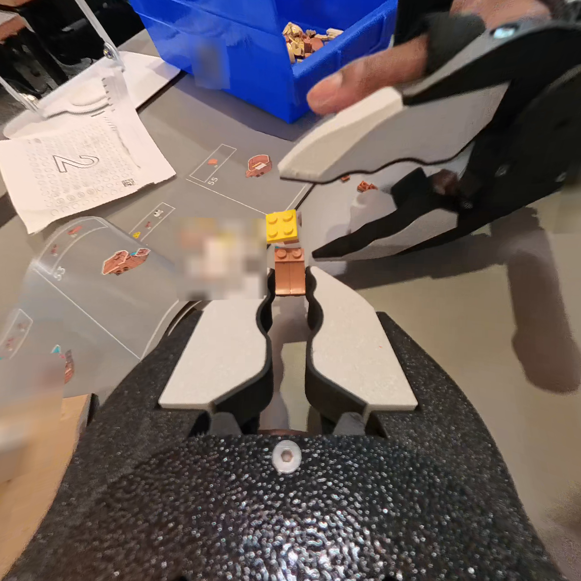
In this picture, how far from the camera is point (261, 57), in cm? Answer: 22.6
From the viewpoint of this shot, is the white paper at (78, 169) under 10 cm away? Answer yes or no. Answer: no
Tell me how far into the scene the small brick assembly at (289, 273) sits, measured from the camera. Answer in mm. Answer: 127
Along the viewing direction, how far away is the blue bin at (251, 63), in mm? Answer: 242
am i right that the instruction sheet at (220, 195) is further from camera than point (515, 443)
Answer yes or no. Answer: yes
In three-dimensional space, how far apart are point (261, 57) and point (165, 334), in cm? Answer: 26.0
